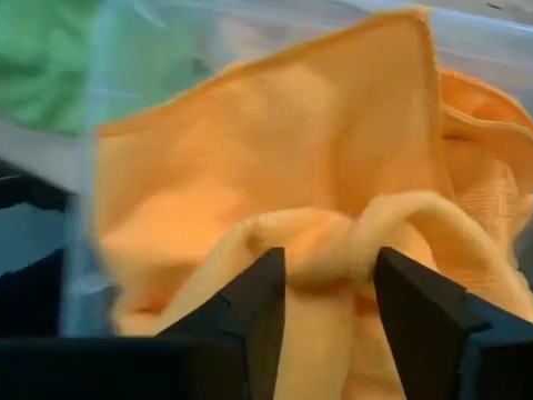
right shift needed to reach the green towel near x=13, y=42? No.
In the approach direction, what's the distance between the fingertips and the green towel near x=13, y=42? About 0.197 m.
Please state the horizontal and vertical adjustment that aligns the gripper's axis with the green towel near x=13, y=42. Left by 0.229 m; up by 0.073 m.
